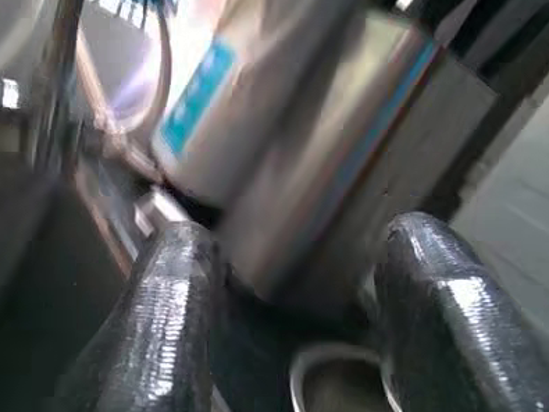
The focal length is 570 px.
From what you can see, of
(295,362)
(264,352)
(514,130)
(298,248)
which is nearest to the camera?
(295,362)

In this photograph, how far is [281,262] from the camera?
1.382 ft

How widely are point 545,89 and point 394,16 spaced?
0.31m

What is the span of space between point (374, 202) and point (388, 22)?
13.1 cm

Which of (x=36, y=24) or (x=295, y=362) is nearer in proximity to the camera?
(x=295, y=362)

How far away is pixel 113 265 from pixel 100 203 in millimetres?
67

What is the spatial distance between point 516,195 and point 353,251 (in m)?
0.29

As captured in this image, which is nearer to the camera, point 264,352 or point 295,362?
point 295,362

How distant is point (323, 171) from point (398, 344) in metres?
0.33

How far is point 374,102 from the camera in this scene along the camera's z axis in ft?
1.32

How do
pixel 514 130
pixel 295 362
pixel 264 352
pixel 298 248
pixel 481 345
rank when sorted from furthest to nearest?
pixel 514 130 > pixel 298 248 > pixel 264 352 > pixel 295 362 > pixel 481 345

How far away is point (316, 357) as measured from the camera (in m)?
0.33

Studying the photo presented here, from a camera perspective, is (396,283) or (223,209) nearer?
(396,283)

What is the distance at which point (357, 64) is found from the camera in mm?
414

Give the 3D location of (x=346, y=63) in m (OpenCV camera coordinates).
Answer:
(0.054, -0.107, 0.422)

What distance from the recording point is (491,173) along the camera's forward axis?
64.9cm

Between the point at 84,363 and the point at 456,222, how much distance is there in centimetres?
64.1

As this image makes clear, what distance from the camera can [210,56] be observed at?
1.619 feet

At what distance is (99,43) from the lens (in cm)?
49.4

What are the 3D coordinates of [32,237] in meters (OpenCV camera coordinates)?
(-0.217, 0.028, 0.493)

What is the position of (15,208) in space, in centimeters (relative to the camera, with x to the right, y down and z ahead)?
(-22.9, 0.2, 48.5)

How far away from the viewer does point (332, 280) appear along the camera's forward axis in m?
0.44

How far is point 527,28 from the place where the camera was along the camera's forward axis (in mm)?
437
